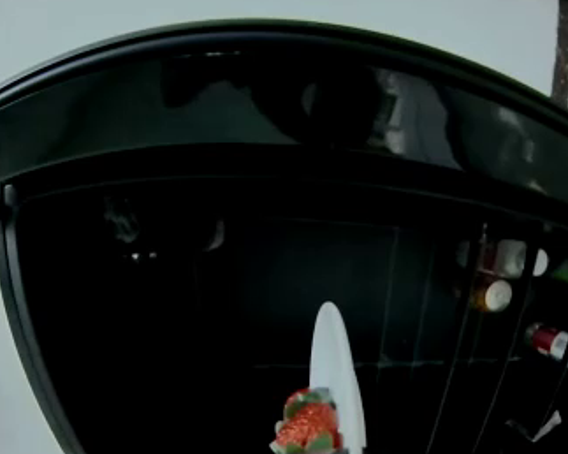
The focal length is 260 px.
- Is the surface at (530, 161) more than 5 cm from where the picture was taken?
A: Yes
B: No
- A
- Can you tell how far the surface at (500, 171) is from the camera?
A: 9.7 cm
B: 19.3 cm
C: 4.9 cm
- A
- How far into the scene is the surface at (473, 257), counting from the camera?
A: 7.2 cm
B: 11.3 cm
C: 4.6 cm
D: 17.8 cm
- D
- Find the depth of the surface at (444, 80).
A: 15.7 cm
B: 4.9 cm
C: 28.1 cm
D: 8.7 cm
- D
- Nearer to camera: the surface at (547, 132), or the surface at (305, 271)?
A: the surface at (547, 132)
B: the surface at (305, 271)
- A
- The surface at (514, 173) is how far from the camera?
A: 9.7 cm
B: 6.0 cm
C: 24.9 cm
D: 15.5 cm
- A
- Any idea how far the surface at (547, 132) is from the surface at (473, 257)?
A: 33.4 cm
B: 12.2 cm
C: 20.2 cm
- B
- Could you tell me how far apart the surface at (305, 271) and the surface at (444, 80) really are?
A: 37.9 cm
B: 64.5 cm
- A
